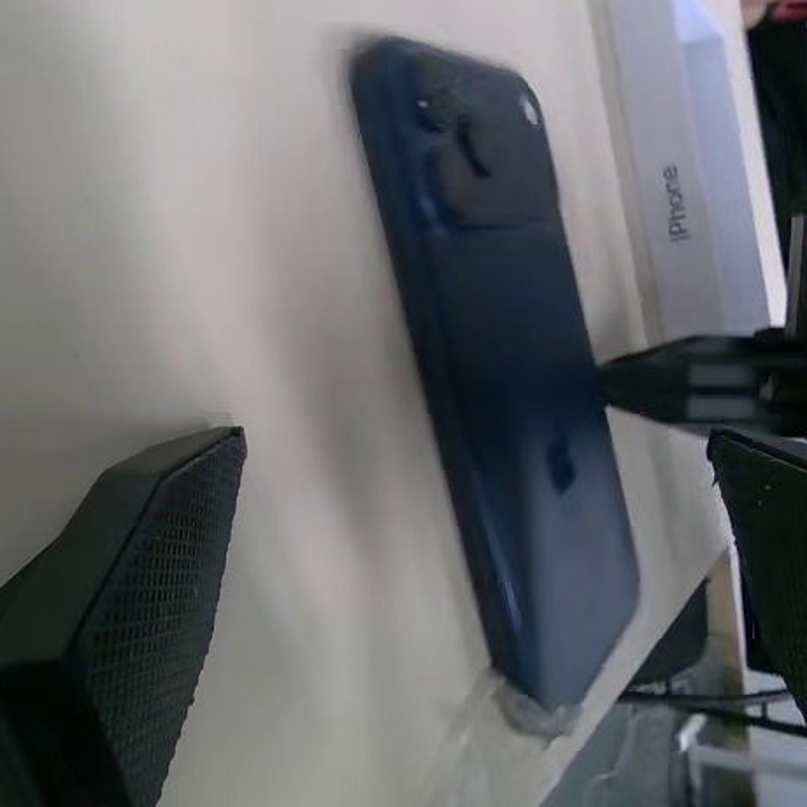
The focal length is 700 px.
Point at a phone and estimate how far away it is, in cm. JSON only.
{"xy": [453, 123], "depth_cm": 14.8}
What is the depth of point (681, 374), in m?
0.20
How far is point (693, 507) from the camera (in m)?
0.29
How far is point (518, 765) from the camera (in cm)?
16.3
